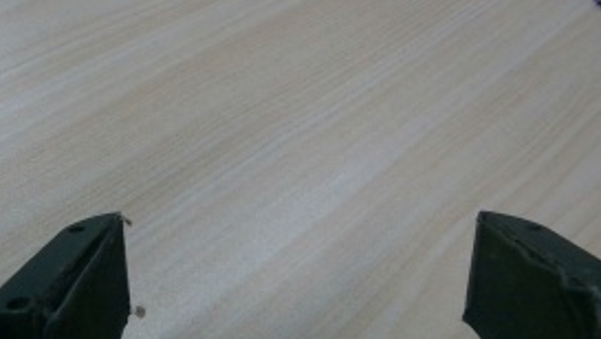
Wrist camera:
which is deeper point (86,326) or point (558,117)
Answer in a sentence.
Point (558,117) is further away.
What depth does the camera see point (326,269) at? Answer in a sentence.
The depth is 139 mm.
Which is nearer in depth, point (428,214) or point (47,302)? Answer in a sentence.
The closer one is point (47,302).
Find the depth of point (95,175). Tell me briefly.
Approximately 145 mm.
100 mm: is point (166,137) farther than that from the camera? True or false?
true
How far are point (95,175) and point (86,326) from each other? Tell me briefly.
roughly 82 mm
